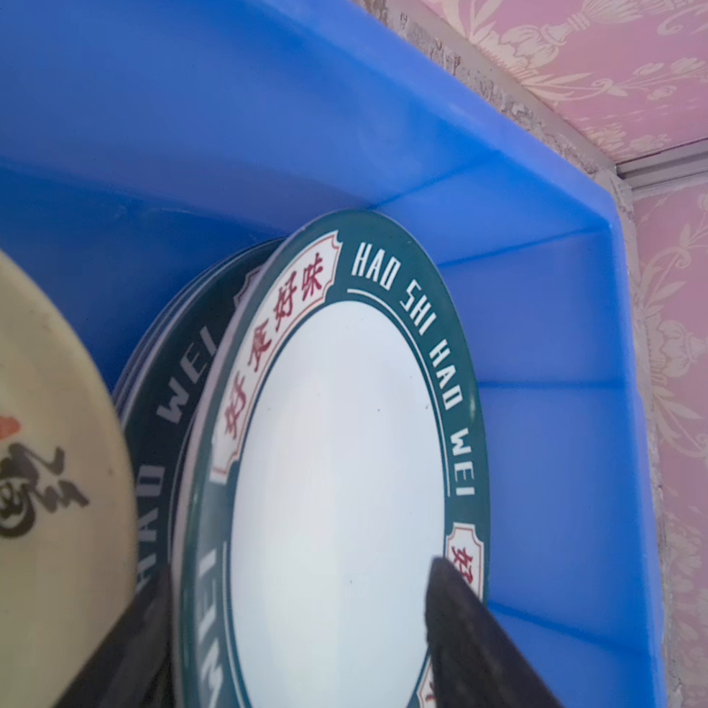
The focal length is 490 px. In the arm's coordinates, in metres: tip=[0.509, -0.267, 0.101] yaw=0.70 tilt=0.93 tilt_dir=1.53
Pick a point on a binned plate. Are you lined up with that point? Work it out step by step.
Binned plate: at (338, 458)
Going straight down, the gripper lands at: (246, 564)
Error right in the picture ≈ 0.051 m
Error up in the picture ≈ 0.015 m
Picture right, in the arm's axes = (cos(yaw), sin(yaw)) = (cos(0.70), sin(0.70)) = (0.765, 0.644)
Picture up, in the arm's axes = (-sin(yaw), cos(yaw)) = (-0.644, 0.765)
Move = error right · picture right + error up · picture up = 0.051 · (0.765, 0.644) + 0.015 · (-0.644, 0.765) = (0.029, 0.044) m
Target = tip + move = (0.509, -0.267) + (0.029, 0.044) = (0.538, -0.223) m
Distance to move = √(0.029² + 0.044²) = 0.053 m
Lined up (within 0.02 m)? 0.053 ≥ 0.02, so no
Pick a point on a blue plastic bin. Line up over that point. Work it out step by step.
Blue plastic bin: at (75, 54)
Going straight down, the gripper lands at: (246, 564)
Error right in the picture ≈ -0.042 m
Error up in the picture ≈ 0.097 m
Picture right, in the arm's axes = (cos(yaw), sin(yaw)) = (cos(0.70), sin(0.70)) = (0.765, 0.644)
Picture up, in the arm's axes = (-sin(yaw), cos(yaw)) = (-0.644, 0.765)
Move = error right · picture right + error up · picture up = -0.042 · (0.765, 0.644) + 0.097 · (-0.644, 0.765) = (-0.095, 0.047) m
Target = tip + move = (0.509, -0.267) + (-0.095, 0.047) = (0.414, -0.220) m
Distance to move = √((-0.095)² + 0.047²) = 0.106 m
Lined up to begin with (within 0.02 m)? 0.106 ≥ 0.02, so no
